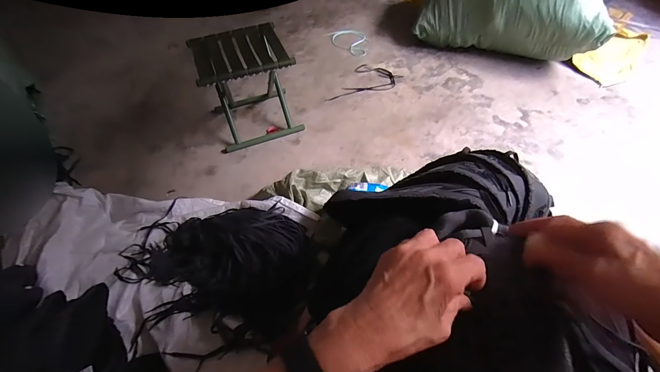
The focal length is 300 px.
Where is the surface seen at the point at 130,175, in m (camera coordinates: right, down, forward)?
(-0.701, -0.038, 1.065)

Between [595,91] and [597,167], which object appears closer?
[597,167]

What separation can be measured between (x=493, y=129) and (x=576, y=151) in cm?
28.9

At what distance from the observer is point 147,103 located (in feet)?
4.133

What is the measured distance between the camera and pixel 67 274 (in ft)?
2.773

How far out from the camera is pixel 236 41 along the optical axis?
1.029m

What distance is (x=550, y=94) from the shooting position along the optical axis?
4.301 feet

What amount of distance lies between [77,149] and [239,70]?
2.596ft

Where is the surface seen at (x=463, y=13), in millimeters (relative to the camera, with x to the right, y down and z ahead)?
(599, -772, 1355)

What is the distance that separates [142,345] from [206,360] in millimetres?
191

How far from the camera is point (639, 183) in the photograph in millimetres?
1037

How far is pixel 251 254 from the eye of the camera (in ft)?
2.471

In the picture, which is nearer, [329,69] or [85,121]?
[85,121]

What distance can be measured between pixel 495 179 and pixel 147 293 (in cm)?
84.1

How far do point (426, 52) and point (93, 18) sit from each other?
1542 mm

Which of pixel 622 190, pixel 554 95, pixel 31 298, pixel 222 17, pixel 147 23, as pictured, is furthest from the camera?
pixel 222 17

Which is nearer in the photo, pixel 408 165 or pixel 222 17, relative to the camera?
pixel 408 165

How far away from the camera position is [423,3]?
142.5 centimetres

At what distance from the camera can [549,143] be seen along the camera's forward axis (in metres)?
1.142

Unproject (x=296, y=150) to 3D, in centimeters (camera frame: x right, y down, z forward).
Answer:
(-12.7, -13.3, 114.6)

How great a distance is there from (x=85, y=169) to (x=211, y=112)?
1.627 ft

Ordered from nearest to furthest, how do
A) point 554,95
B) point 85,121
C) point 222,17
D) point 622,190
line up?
point 622,190, point 85,121, point 554,95, point 222,17

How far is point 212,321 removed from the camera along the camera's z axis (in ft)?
2.364
